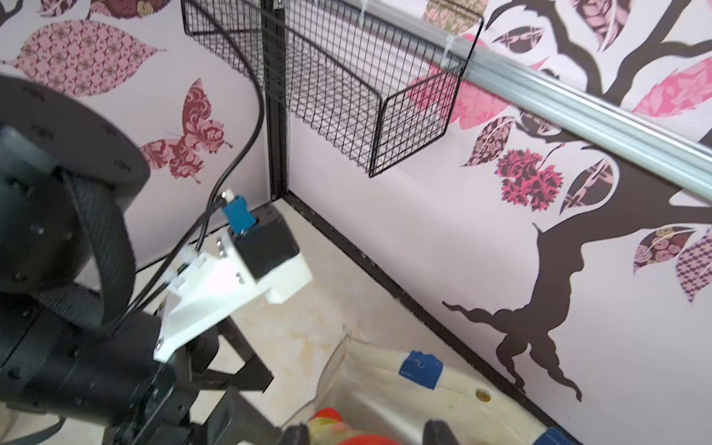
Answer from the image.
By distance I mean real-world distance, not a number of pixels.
1. I want to know how far the point at (300, 174) is from the point at (173, 40).
334 mm.
2. The point at (238, 410) or the point at (633, 135): which one is farther away from the camera?
The point at (633, 135).
3. In this picture, how far from the camera is the point at (173, 40)?
546 mm.
4. What's the camera's distance to the point at (300, 174)?
806 mm.
5. camera to the point at (384, 193) distance pls
650 mm.
6. Relative to the camera, is the point at (542, 404) farther off than the point at (453, 395)? Answer yes or no.
Yes.
7. What's the 3D distance the point at (542, 404) to the point at (384, 193)?
444 mm.
